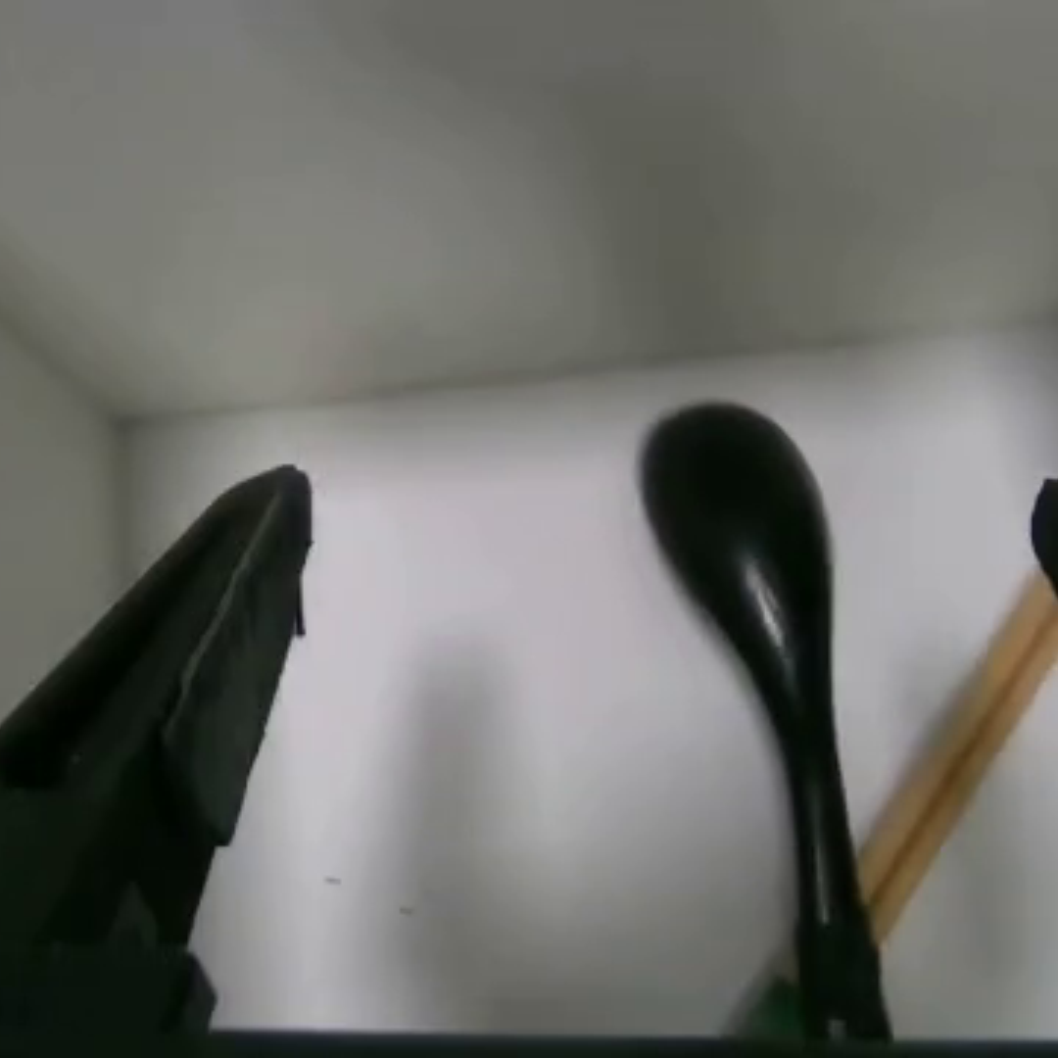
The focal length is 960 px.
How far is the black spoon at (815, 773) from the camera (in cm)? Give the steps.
True size ≈ 12.2 cm
Edge pixels: (704, 406), (881, 991)
Apparent size = √((881 − 704)² + (991 − 406)²) = 611 px
Distance = focal length × true size / apparent size = 960 × 12.2 / 611 = 19.2 cm
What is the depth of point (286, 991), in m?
0.19
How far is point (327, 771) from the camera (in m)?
0.20
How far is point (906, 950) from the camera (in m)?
0.20
